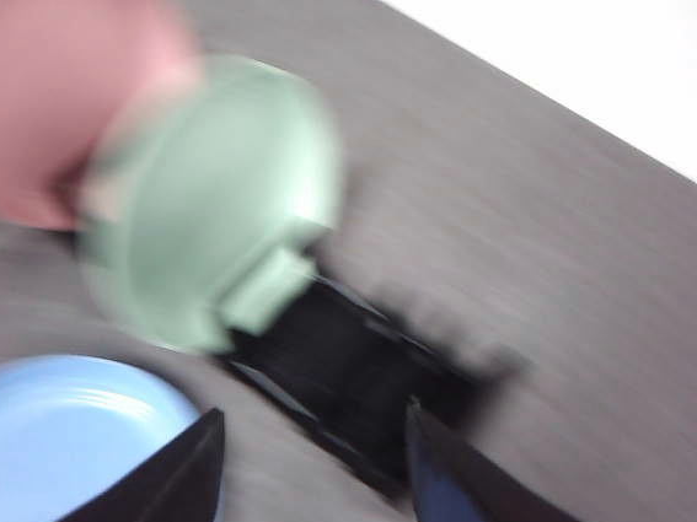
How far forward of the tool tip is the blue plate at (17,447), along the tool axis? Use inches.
about 8.3in

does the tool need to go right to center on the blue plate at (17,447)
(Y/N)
N

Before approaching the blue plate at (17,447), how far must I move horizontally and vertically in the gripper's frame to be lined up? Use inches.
left: 7.9in, then down: 6.4in

